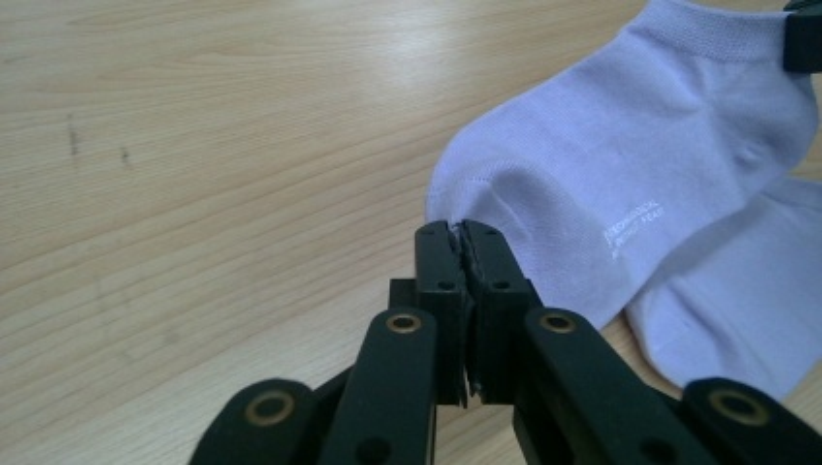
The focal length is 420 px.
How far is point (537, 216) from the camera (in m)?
0.116
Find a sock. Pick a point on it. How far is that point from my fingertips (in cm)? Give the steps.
Where the fingertips would meet: pixel (447, 260), depth ≈ 11.4 cm
Sock: pixel (638, 148), depth ≈ 15.9 cm
Forward = object depth - fingertip depth = 15.9 - 11.4 = 4.5 cm
Right of the fingertips ≈ 7.7 cm
Down from the fingertips ≈ -4.0 cm
Straight-line distance = √(forward² + right² + down²) = √(4.5² + 7.7² + (-4.0)²) = 9.8 cm
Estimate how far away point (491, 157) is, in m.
0.111
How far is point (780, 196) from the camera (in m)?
0.240
